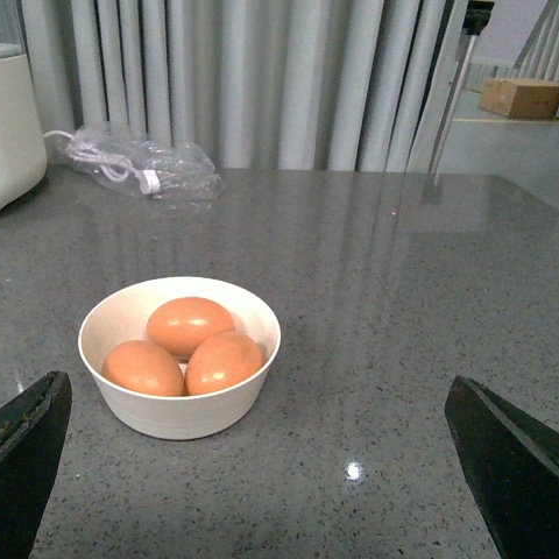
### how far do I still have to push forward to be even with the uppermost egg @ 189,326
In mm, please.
Around 165 mm.

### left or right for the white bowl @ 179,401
Left.

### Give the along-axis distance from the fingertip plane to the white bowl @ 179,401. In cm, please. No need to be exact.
Around 9 cm.

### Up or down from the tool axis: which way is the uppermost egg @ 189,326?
Down.

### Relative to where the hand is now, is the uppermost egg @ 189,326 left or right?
Left.

